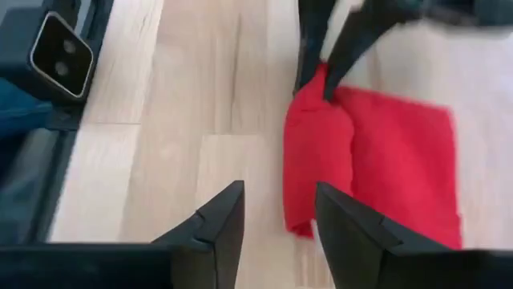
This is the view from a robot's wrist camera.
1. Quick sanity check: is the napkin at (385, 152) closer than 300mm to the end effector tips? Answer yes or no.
Yes.
